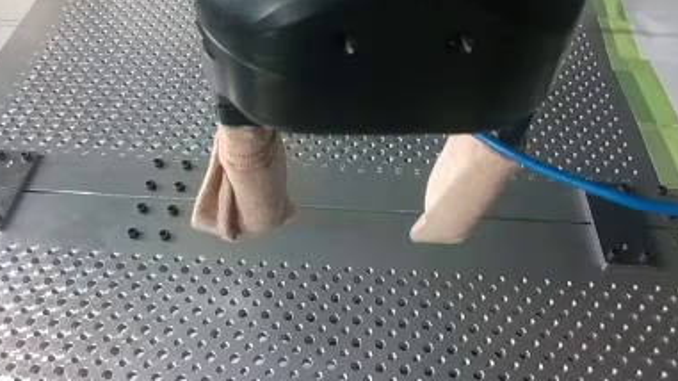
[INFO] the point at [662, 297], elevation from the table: 0 centimeters
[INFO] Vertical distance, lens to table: 44 centimeters
